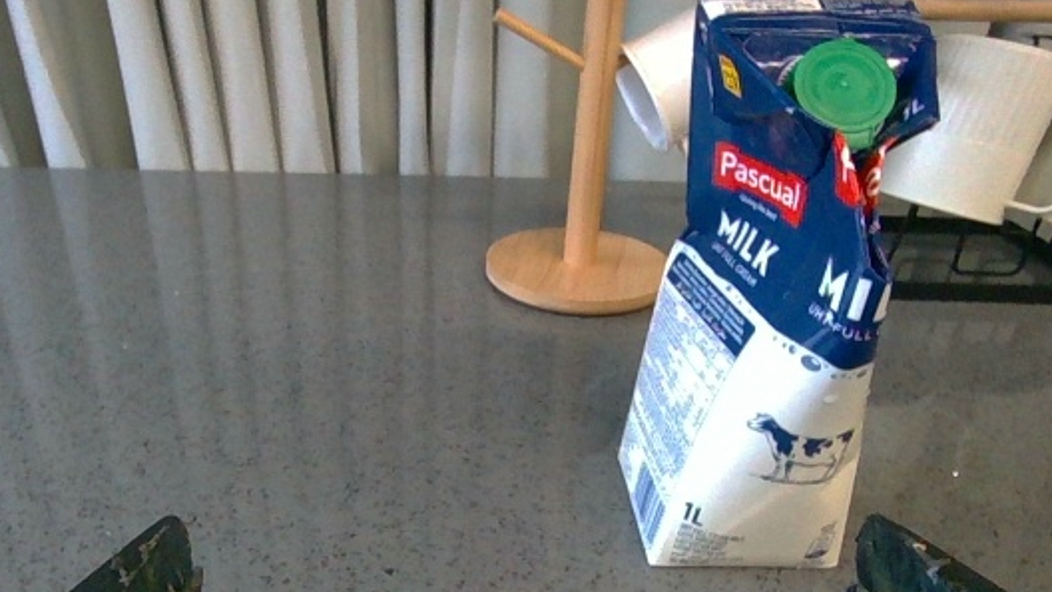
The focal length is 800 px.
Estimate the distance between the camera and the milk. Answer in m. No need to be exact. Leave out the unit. 0.25
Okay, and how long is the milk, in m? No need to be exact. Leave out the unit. 0.20
